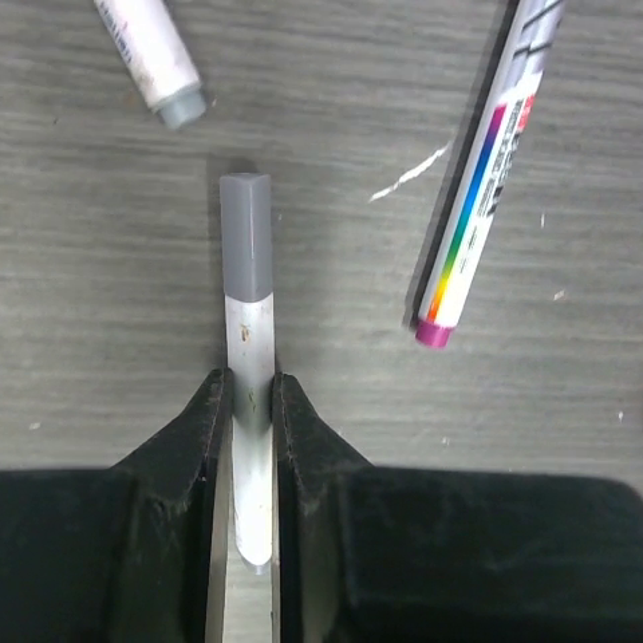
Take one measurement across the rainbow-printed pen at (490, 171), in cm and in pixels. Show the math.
Real size ~ 1.0 cm
Opposite edges: (466, 163), (507, 177)
Size in pixels = sqrt((507 - 466)**2 + (177 - 163)**2) = 43 px
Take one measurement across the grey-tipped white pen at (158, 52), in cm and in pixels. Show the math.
Real size ~ 1.4 cm
Opposite edges: (127, 68), (183, 41)
Size in pixels = sqrt((183 - 127)**2 + (68 - 41)**2) = 62 px
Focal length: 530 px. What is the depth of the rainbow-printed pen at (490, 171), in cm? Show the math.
Distance = focal length * real size / size in pixels = 530 * 1.0 / 43 = 12.3 cm
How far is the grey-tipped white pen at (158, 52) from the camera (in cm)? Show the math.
Distance = focal length * real size / size in pixels = 530 * 1.4 / 62 = 12.0 cm
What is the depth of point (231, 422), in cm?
14.0
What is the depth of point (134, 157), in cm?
12.9
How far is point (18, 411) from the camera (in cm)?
15.2
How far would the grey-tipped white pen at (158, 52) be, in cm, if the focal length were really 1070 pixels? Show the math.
Distance = focal length * real size / size in pixels = 1070 * 1.4 / 62 = 24.2 cm
